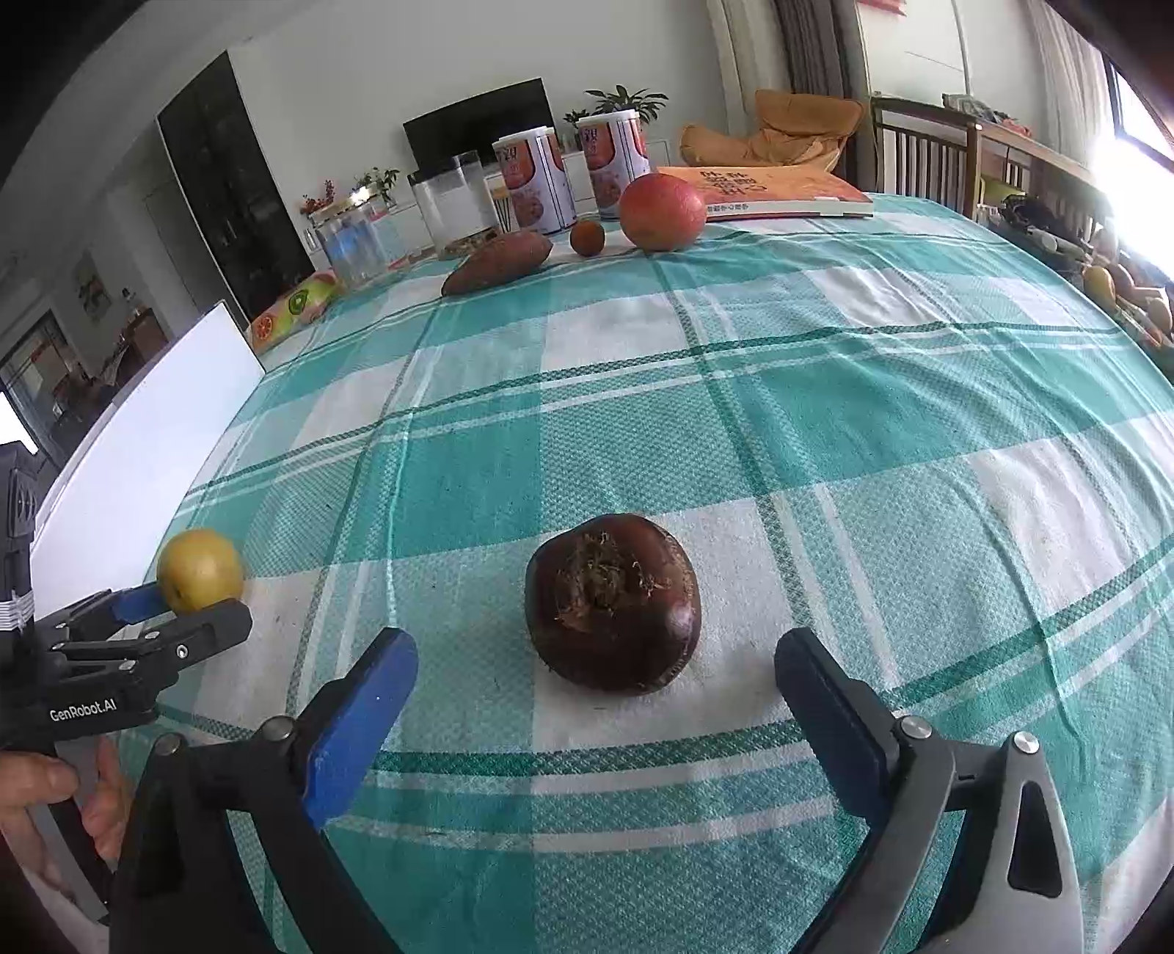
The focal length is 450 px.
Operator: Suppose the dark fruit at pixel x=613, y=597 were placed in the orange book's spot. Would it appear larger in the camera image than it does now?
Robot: No
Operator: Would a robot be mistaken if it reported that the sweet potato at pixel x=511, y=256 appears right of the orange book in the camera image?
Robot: Yes
